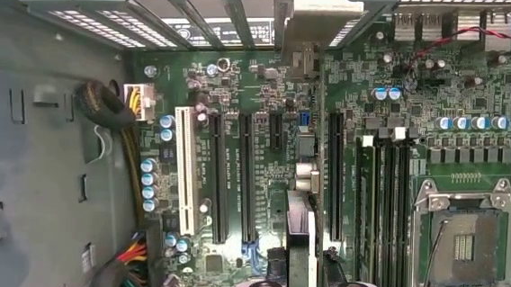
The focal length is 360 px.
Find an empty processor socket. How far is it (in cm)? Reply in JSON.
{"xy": [463, 245], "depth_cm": 25.8}
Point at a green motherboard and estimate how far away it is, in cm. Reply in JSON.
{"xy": [450, 92], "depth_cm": 24.8}
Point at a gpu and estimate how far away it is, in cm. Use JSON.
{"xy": [301, 272], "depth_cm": 12.9}
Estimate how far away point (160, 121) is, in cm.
23.8
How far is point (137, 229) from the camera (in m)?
0.232
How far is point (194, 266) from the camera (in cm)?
25.5
